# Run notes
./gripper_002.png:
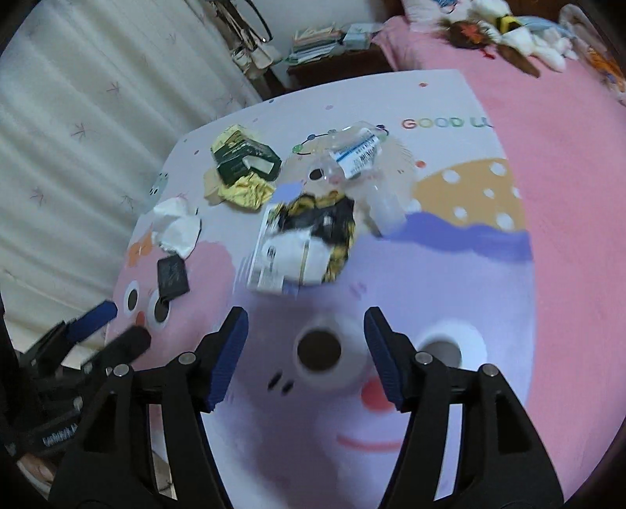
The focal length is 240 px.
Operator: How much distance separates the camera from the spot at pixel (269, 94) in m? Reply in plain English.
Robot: About 1.163 m.
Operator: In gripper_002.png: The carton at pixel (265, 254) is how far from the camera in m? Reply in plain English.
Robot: I'd say 0.194 m.
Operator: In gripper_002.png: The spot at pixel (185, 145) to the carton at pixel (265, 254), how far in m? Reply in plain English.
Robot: My estimate is 0.462 m.
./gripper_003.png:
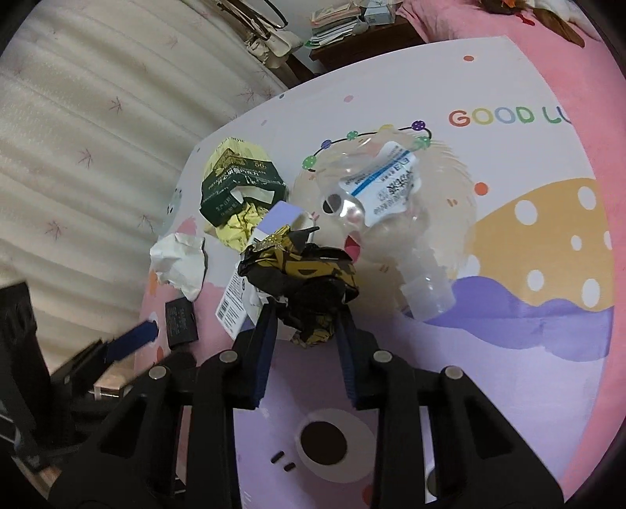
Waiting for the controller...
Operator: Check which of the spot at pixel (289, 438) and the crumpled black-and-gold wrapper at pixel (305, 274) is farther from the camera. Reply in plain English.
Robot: Probably the spot at pixel (289, 438).
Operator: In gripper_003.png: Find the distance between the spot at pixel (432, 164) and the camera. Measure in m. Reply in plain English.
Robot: It's about 0.153 m away.
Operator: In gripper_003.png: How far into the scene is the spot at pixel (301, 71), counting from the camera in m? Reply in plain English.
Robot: It's roughly 1.024 m from the lens.
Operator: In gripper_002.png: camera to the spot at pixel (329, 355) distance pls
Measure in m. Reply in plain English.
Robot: That's 0.186 m.
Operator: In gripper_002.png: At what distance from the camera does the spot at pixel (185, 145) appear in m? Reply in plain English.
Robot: The depth is 0.489 m.
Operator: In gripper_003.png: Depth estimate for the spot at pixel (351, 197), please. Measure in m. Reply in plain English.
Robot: The spot at pixel (351, 197) sits about 0.151 m away.
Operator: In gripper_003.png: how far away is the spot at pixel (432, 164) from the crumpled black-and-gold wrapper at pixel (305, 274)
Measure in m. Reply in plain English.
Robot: roughly 0.129 m
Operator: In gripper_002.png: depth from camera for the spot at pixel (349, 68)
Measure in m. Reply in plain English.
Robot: Approximately 0.821 m.
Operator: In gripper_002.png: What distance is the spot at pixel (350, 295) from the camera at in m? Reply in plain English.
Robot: Maybe 0.200 m.
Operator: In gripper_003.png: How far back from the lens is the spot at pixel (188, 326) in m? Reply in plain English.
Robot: Maybe 0.249 m.
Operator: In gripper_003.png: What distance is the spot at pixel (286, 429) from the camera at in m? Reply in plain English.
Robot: Approximately 0.149 m.
